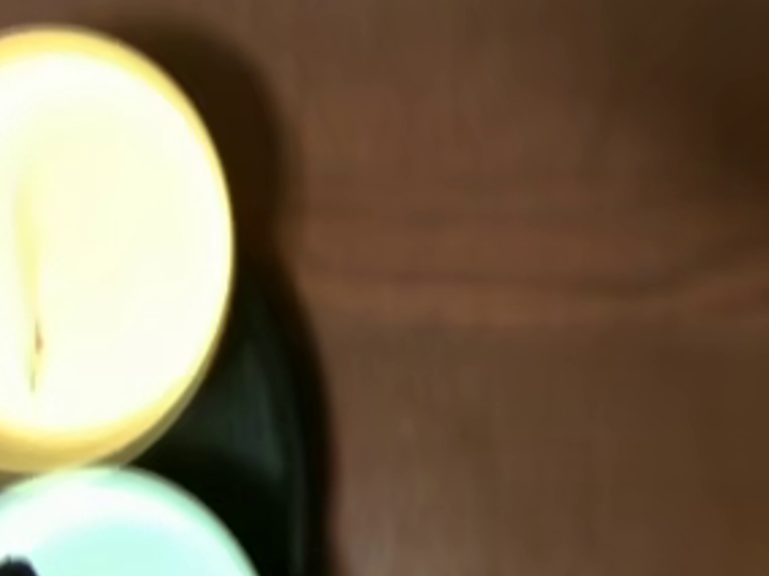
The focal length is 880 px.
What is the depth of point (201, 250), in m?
0.361
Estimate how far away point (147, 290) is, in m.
0.371
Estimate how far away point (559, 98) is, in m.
0.392
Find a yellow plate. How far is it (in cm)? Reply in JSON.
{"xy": [41, 217], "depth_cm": 38.4}
